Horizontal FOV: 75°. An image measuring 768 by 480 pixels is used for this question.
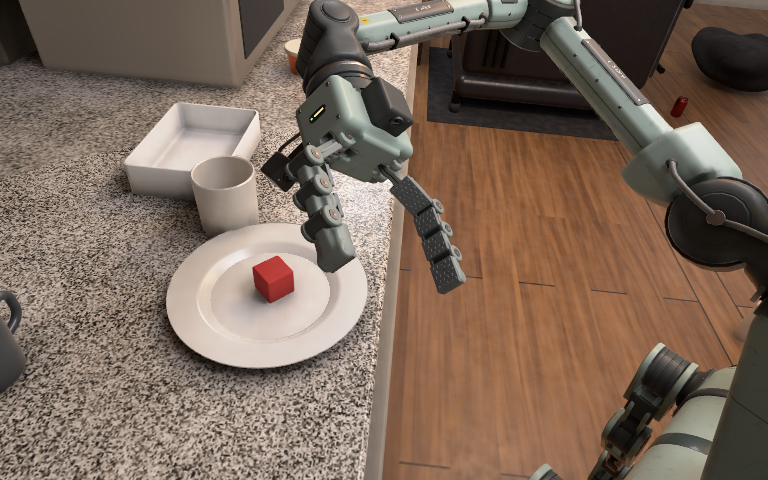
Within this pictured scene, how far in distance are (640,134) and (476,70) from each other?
7.961 ft

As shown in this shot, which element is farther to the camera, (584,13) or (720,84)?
(720,84)

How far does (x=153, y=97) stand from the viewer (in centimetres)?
107.4

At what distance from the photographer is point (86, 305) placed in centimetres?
64.2

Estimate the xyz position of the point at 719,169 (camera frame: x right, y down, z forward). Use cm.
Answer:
(33.7, -7.1, 50.1)

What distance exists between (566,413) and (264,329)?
1218 millimetres

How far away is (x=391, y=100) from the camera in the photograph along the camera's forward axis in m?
0.378

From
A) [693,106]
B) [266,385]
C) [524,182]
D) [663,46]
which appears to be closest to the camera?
[266,385]

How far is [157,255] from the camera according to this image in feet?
2.358

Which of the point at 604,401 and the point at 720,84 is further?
the point at 720,84

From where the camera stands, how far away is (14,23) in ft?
3.713

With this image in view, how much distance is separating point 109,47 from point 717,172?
1.149m

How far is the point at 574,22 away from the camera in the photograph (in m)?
0.618

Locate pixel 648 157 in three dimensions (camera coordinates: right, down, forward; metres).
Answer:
(0.281, -0.088, 0.531)

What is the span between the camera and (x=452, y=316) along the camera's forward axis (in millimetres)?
1784

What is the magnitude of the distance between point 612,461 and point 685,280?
3.801ft

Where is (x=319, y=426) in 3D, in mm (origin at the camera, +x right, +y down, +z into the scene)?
(-70, 202, 542)

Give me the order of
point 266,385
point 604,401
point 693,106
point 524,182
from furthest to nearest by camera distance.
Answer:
point 693,106, point 524,182, point 604,401, point 266,385

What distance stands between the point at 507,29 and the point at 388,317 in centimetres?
42.3

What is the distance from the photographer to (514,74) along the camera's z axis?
9.249ft

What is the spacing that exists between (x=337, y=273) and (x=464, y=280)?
326 mm

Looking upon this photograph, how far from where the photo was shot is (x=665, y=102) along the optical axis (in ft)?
10.828
